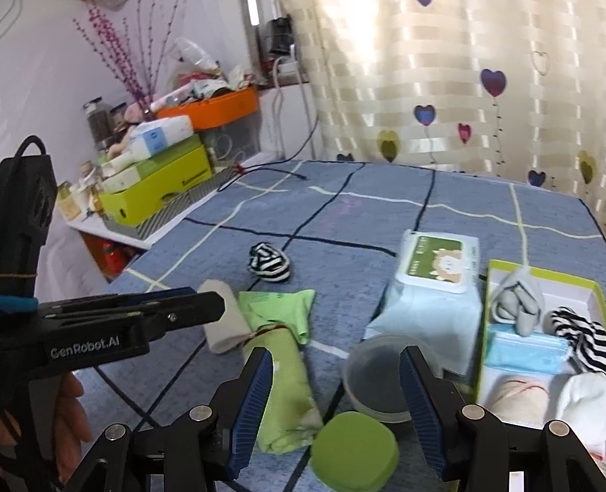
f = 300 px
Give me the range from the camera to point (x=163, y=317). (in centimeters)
14.6
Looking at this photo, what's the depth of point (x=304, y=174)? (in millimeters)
667
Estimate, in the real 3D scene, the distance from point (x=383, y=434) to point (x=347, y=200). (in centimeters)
42.3
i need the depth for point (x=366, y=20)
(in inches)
20.3
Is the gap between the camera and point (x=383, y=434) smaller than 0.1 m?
No
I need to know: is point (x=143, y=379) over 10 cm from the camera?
Yes
